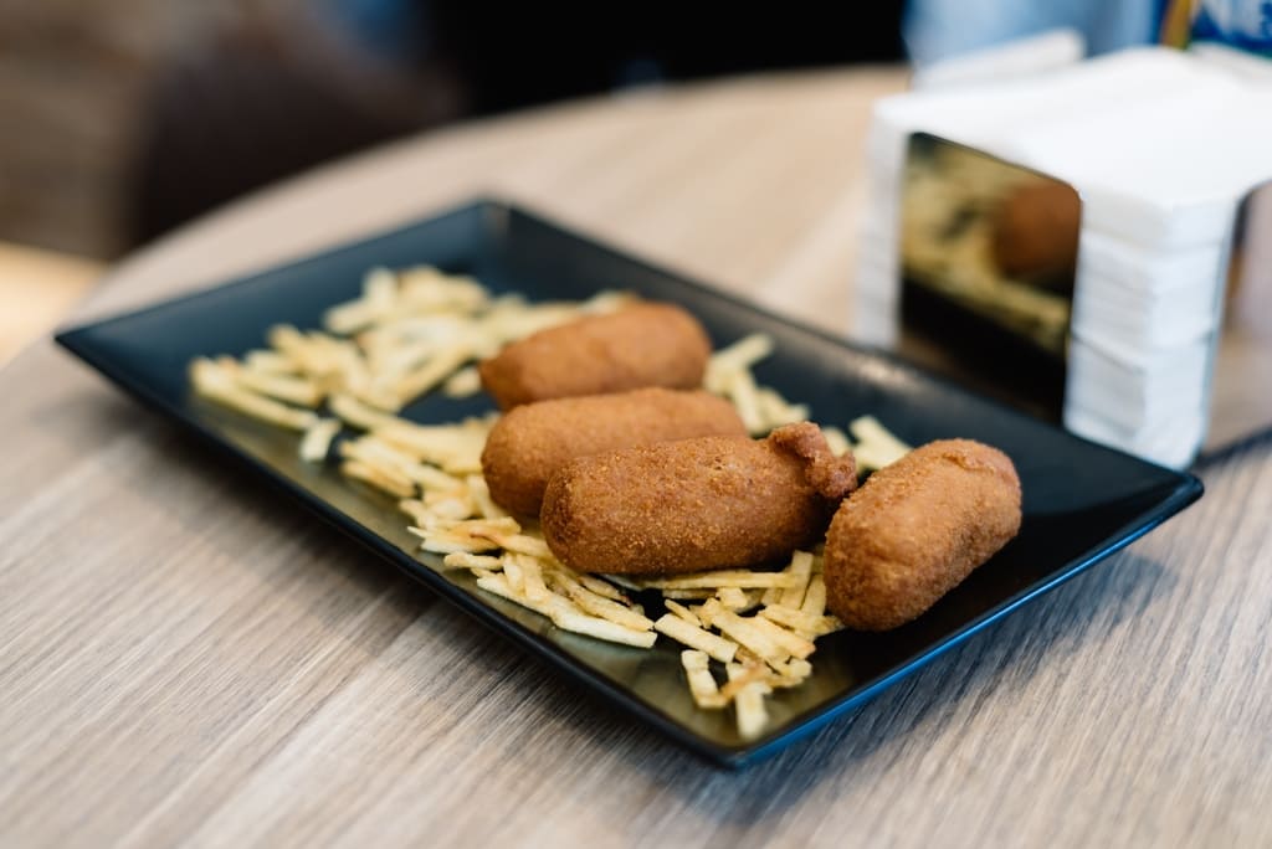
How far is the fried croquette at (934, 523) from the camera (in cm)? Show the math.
Edge pixels: (827, 603), (1007, 455)
Physical size ≈ 5.3 cm
Size in the image = √((1007 - 827)² + (603 - 455)²) = 233 px
Focal length ≈ 1900 px
Distance = focal length × physical size / size in the image = 1900 × 5.3 / 233 = 43.2 cm
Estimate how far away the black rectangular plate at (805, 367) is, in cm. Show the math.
Edge pixels: (60, 339), (1198, 496)
Physical size ≈ 30.8 cm
Size in the image = √((1198 - 60)² + (496 - 339)²) = 1149 px
Distance = focal length × physical size / size in the image = 1900 × 30.8 / 1149 = 50.9 cm
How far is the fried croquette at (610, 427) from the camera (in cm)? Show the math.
Edge pixels: (488, 492), (724, 399)
Physical size ≈ 6.5 cm
Size in the image = √((724 - 488)² + (492 - 399)²) = 254 px
Distance = focal length × physical size / size in the image = 1900 × 6.5 / 254 = 48.6 cm
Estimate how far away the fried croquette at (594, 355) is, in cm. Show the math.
Edge pixels: (480, 365), (710, 340)
Physical size ≈ 6.4 cm
Size in the image = √((710 - 480)² + (365 - 340)²) = 231 px
Distance = focal length × physical size / size in the image = 1900 × 6.4 / 231 = 52.6 cm
